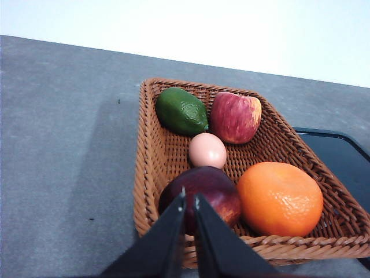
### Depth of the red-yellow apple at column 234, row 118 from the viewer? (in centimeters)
It's about 34.3cm away.

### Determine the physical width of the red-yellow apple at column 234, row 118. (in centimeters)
Looks like 6.8cm.

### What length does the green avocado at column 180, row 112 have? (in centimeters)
My estimate is 8.3cm.

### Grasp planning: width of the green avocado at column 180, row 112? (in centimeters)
About 5.9cm.

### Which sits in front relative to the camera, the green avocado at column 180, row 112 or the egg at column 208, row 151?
The closer one is the egg.

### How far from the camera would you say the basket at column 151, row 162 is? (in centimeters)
Looks like 23.2cm.

